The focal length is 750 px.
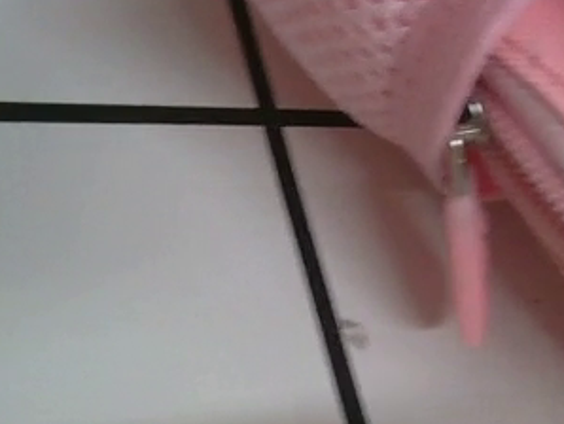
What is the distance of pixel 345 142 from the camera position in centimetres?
14.4

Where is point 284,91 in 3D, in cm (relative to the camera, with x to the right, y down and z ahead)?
(0.1, -2.2, 14.6)

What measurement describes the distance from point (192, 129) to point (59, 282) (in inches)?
1.46

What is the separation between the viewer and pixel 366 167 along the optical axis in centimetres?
14.2

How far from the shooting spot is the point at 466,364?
0.411ft

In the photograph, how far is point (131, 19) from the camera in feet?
0.471

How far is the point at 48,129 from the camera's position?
126mm

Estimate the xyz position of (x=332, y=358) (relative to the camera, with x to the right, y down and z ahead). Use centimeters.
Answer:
(0.8, 2.3, 11.8)

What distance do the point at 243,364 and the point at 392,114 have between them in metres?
0.043

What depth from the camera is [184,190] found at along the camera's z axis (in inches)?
5.01

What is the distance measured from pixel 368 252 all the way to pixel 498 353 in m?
0.029

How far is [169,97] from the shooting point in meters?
0.137

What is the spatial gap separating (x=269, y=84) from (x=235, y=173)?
0.023m

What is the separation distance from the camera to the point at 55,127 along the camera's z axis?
12.7cm

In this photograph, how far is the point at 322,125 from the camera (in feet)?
0.474

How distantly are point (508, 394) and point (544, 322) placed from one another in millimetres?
19

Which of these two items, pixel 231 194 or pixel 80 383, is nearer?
pixel 80 383

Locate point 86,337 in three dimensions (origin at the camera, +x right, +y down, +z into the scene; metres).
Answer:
(-0.027, 0.018, 0.109)

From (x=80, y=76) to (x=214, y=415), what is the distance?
6.2 cm

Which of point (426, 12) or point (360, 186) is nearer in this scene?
point (426, 12)

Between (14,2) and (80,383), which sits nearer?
(80,383)
